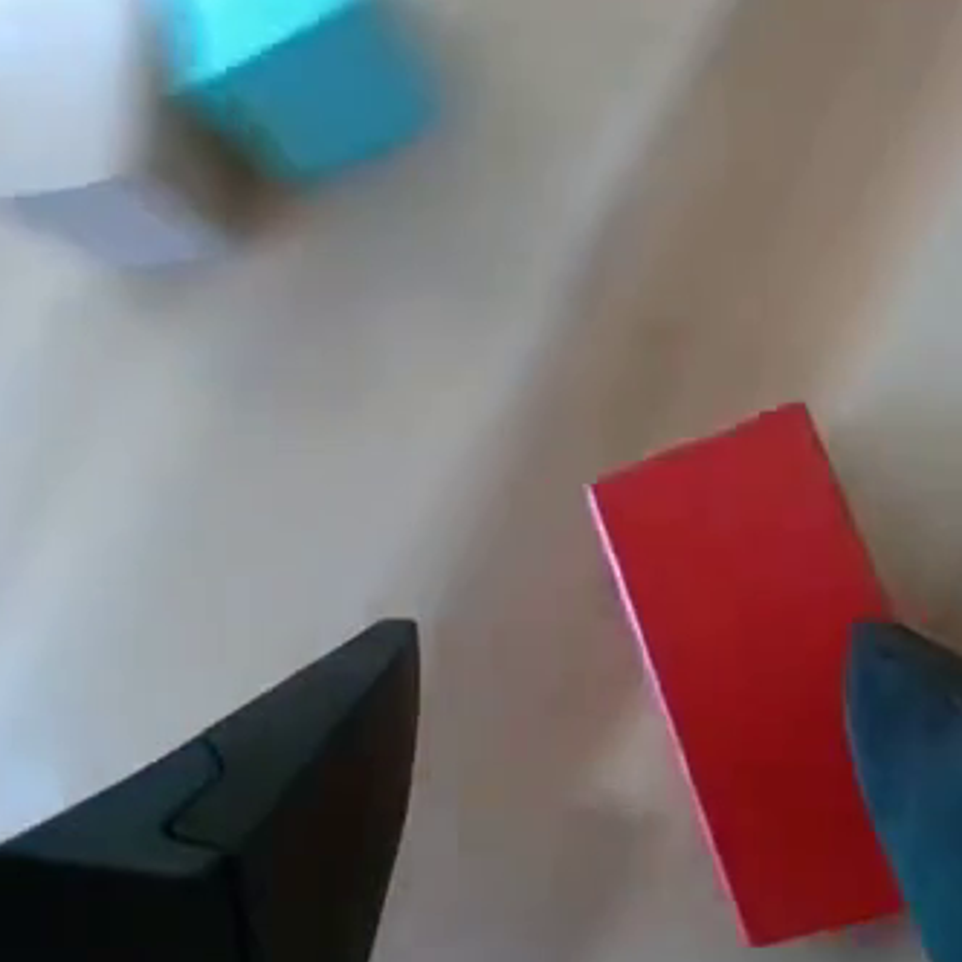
Suppose the picture is drawn on a screen starting at its bottom row. Which shows up first, the red block near (x=734, y=543) or the teal block near (x=297, y=62)? the red block
From the camera's view, does putting your hand on the right side of the teal block near (x=297, y=62) and pushing move the teal block near (x=297, y=62) toward the red block near (x=734, y=543)? no
If rows were numbered upward starting from the bottom edge, which of the teal block near (x=297, y=62) or the red block near (x=734, y=543) would be in a higher-numbered row? the teal block
